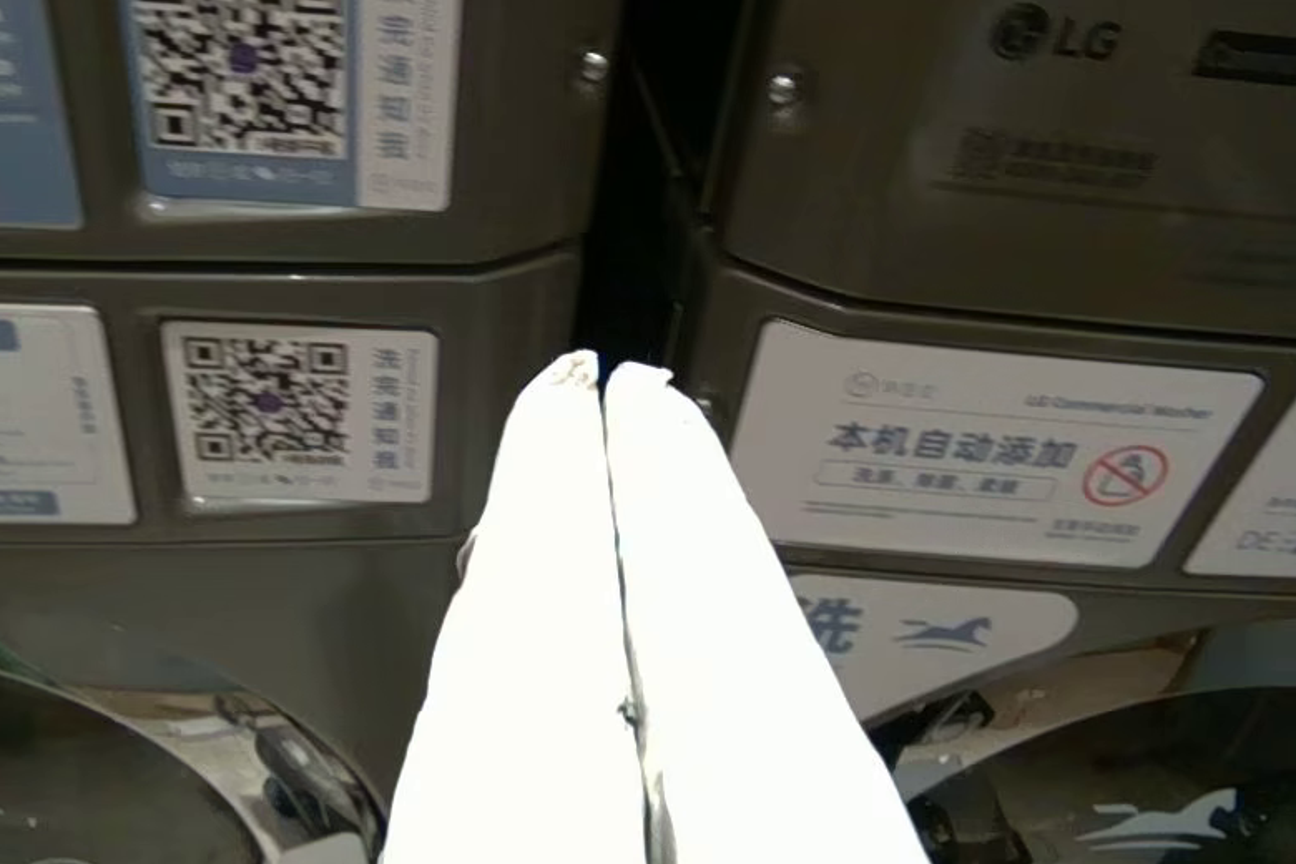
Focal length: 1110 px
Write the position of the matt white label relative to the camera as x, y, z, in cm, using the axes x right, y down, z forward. (16.5, -1.0, 44.2)
